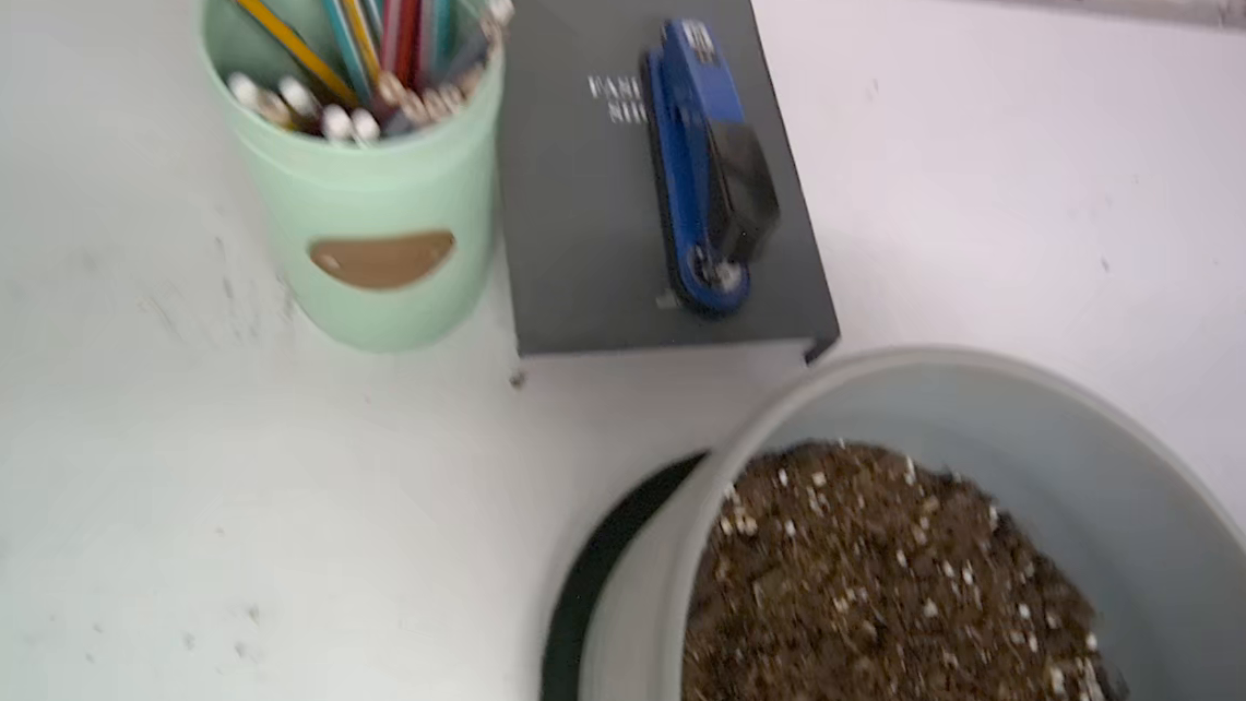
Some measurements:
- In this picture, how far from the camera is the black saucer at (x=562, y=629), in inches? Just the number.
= 13.5
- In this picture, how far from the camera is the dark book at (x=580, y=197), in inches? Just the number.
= 15.1
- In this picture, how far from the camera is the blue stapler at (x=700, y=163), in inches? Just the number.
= 14.2
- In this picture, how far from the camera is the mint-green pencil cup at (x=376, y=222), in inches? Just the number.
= 10.9
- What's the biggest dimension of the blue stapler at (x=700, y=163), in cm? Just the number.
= 14.9
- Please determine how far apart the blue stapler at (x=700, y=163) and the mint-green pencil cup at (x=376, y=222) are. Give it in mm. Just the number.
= 164
